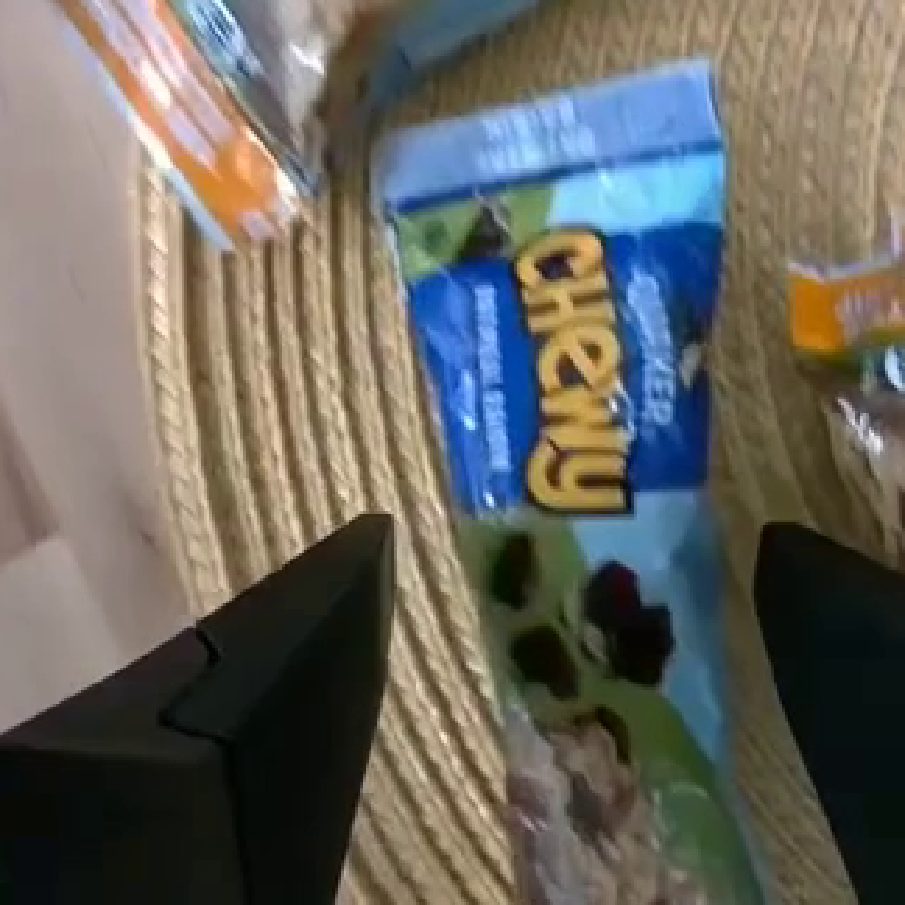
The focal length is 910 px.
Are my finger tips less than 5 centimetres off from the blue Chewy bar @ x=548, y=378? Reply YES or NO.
YES
